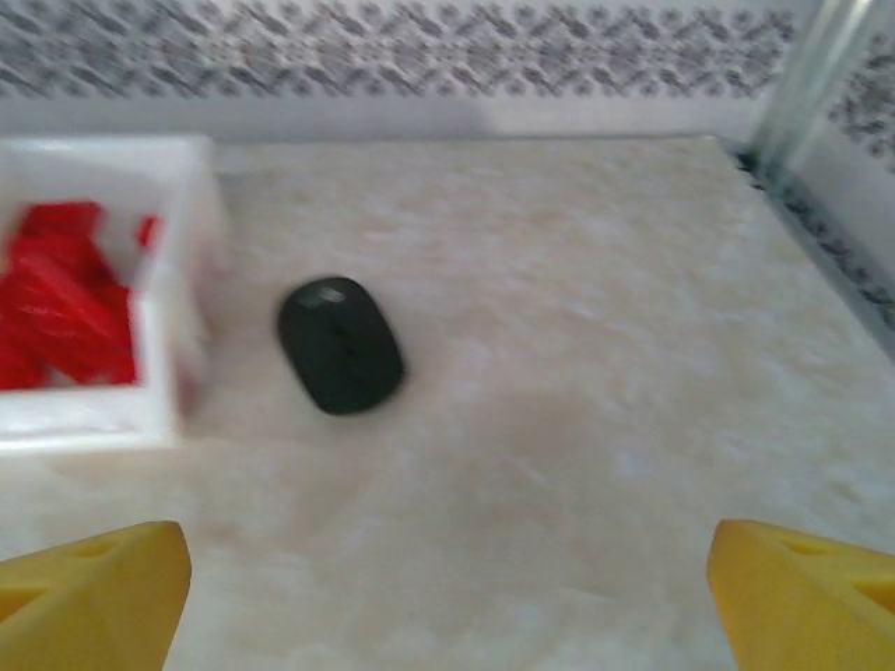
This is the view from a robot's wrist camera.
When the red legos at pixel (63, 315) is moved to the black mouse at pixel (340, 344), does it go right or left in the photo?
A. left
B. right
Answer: B. right
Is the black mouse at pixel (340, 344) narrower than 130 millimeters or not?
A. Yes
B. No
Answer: A. Yes
